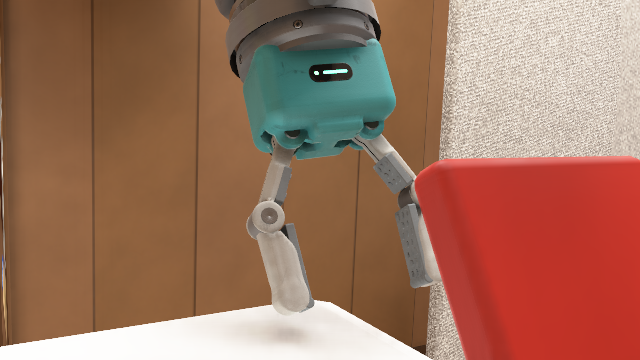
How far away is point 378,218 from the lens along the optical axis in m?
2.071

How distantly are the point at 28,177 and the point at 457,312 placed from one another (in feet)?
5.151

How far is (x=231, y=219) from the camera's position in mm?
1783

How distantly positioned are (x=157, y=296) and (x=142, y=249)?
0.477ft

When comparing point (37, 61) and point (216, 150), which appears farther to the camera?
point (216, 150)

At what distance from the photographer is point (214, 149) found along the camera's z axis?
5.666 feet

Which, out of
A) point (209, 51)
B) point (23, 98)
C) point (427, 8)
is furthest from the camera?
point (427, 8)

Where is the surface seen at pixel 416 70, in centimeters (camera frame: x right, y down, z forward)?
(33.2, -37.6, 207.3)

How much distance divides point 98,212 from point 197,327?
1443 millimetres

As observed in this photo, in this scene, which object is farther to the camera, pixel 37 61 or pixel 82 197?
pixel 82 197

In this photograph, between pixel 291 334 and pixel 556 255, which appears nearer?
pixel 556 255

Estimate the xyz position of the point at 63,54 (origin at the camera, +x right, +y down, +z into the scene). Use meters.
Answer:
(-0.633, -0.310, 1.488)

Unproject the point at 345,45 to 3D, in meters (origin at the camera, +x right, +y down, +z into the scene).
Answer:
(0.011, -0.056, 0.253)

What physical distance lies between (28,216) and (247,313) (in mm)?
1417

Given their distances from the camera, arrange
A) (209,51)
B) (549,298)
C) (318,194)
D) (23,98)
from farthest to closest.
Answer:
(318,194)
(209,51)
(23,98)
(549,298)

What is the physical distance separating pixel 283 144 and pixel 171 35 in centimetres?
147.3

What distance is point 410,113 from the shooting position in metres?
2.084

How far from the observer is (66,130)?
4.969ft

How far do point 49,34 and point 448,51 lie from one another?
95.2cm

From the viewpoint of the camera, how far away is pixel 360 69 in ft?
0.833

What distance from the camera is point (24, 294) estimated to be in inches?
59.58

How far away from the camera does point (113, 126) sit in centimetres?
157.3

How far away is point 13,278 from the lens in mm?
1495
